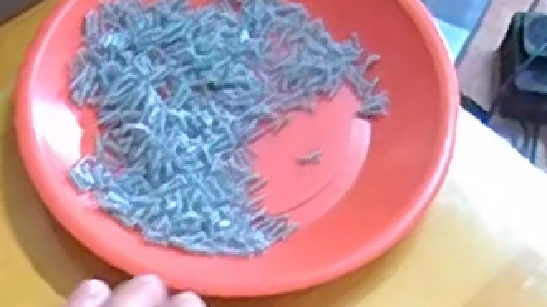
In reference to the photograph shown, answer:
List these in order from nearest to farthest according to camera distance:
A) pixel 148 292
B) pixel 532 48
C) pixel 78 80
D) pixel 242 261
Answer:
pixel 148 292 < pixel 242 261 < pixel 78 80 < pixel 532 48

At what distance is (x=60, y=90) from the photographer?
438 mm

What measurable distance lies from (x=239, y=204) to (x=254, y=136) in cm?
3.6

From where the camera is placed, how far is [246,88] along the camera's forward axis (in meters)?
0.45

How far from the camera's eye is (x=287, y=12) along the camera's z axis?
18.69 inches

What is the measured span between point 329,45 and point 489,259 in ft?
0.44

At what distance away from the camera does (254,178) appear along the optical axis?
0.43 metres

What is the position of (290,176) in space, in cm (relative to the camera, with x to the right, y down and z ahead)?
(0.8, 1.1, 43.3)

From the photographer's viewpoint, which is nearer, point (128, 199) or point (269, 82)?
point (128, 199)

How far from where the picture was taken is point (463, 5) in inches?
30.18

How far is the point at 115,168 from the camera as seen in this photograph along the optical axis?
16.62 inches

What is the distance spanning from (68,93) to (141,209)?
0.239 ft

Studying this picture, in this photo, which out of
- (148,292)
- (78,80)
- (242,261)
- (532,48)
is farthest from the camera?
(532,48)

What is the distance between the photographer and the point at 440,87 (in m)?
0.43

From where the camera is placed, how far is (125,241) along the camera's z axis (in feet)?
1.30

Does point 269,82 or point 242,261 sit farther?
point 269,82

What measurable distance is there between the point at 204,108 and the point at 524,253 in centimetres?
15.7

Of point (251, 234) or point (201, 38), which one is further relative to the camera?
point (201, 38)

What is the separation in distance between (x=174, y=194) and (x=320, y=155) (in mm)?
72

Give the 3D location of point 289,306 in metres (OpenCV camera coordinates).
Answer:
(0.007, 0.065, 0.401)

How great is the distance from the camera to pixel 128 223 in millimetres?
404

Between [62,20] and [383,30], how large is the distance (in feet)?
0.51

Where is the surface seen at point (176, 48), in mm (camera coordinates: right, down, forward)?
(-47, -50, 457)
